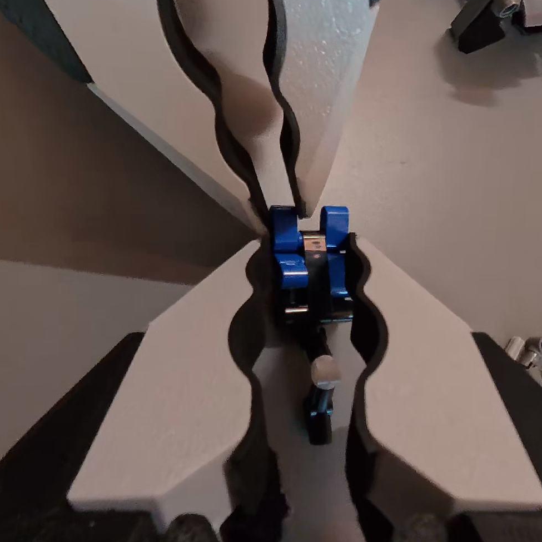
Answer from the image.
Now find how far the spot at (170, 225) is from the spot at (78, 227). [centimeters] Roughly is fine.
Looks like 3 centimeters.
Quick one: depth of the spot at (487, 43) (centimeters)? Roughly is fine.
The depth is 18 centimeters.
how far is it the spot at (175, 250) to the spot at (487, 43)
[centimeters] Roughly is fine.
~15 centimeters
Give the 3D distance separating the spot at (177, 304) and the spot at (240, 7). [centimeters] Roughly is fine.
Approximately 13 centimeters.
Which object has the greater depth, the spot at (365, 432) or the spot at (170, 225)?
The spot at (170, 225) is more distant.
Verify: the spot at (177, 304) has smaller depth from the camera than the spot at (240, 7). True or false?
true
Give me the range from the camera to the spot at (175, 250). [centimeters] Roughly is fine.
About 15 centimeters.
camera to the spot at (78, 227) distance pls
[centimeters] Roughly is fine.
15 centimeters from the camera.
